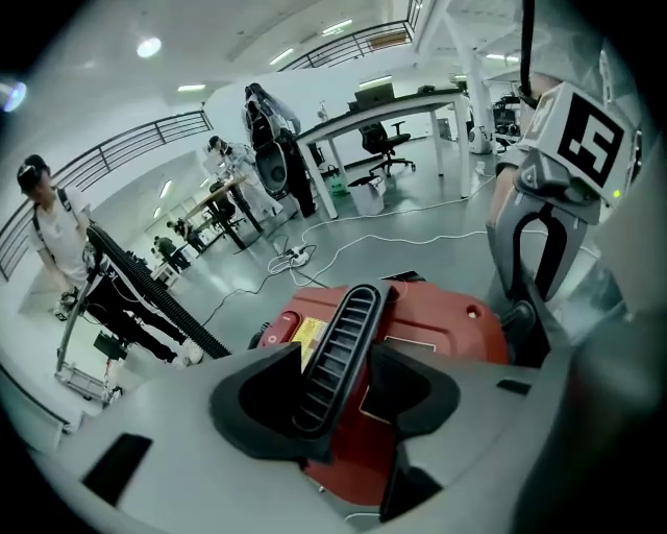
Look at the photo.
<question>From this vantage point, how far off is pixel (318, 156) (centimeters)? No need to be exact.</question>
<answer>323cm</answer>
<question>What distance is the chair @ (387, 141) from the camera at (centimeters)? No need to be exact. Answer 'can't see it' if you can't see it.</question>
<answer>177cm</answer>
